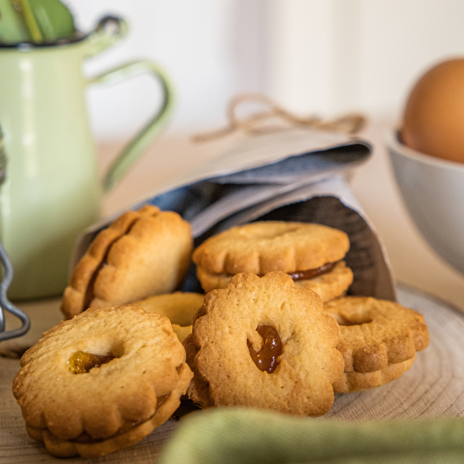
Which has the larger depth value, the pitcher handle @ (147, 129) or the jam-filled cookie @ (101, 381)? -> the pitcher handle
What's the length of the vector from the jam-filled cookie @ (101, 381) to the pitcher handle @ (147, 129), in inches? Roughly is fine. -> 6 in
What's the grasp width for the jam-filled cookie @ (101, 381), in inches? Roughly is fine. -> 2 in
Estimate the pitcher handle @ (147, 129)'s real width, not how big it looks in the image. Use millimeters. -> 40 mm
